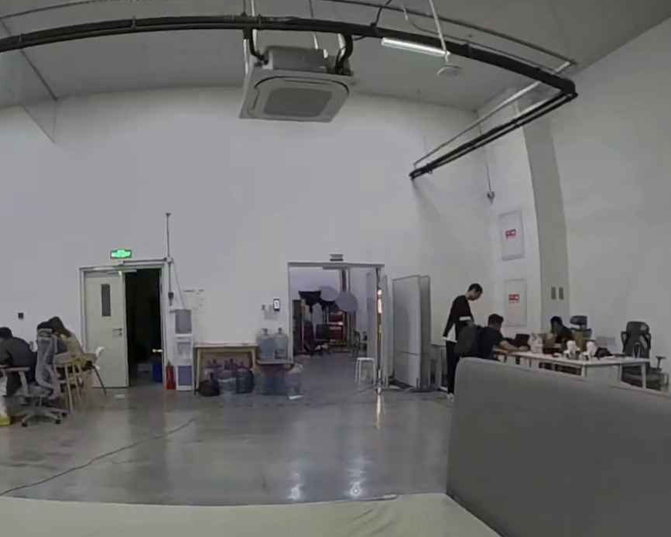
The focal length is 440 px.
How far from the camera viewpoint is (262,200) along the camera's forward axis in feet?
24.525

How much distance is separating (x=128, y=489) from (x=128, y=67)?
645.4 centimetres

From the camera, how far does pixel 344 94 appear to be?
4322 mm

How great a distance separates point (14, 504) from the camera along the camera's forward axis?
3.488 feet

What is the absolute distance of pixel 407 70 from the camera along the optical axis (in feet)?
24.046

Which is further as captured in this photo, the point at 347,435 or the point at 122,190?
the point at 122,190

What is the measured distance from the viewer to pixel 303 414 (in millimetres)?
5179

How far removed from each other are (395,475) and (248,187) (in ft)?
18.183

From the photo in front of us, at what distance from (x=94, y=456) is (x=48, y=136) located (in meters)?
5.816

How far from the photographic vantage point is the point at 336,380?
7845mm

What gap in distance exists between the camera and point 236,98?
7.550 metres

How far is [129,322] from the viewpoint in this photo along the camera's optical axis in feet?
23.019

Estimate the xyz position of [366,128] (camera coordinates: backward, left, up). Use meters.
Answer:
(-8.227, -0.686, 2.615)

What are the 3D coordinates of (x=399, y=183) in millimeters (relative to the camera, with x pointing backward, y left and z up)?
(-8292, -1240, 1586)

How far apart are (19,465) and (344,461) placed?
8.855 ft

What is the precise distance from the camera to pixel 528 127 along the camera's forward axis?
7.804 meters

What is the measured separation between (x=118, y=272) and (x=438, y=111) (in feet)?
22.584

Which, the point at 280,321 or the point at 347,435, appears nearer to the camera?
the point at 347,435

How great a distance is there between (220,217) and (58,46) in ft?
12.477

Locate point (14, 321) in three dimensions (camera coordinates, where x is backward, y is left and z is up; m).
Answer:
(-5.908, 5.286, -0.694)
